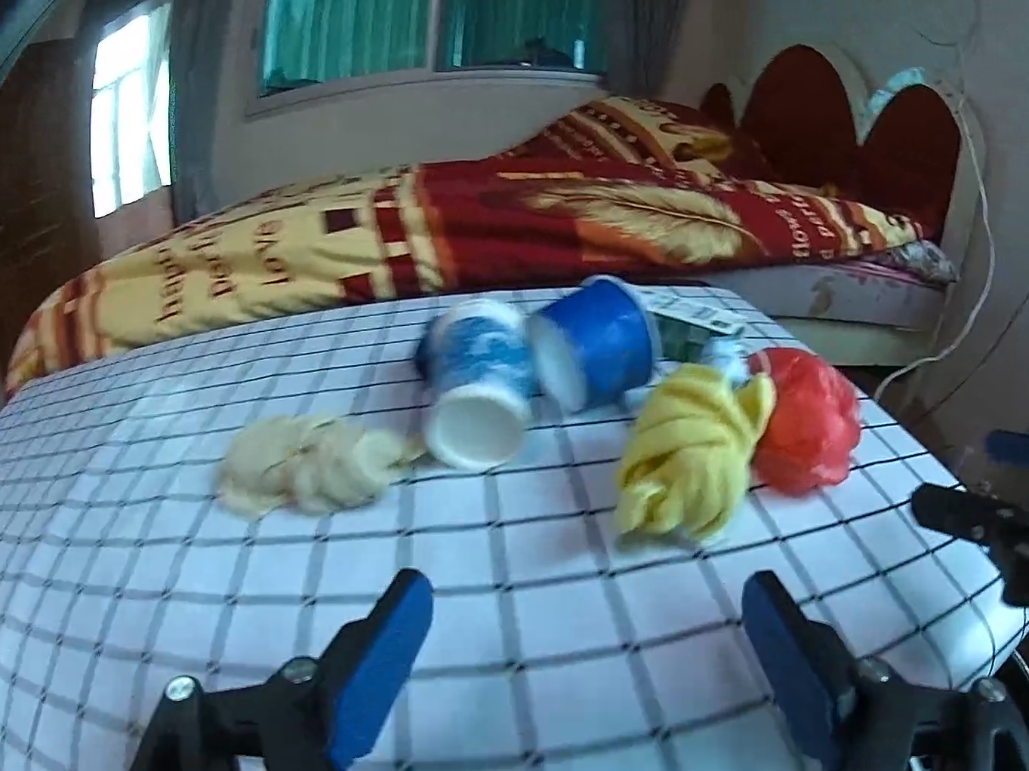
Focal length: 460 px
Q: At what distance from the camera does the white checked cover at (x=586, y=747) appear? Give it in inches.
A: Approx. 5.4 in.
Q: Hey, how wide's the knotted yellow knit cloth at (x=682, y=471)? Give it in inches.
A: Approx. 2.3 in.
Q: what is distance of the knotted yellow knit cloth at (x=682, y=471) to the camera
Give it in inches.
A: Approx. 7.6 in.
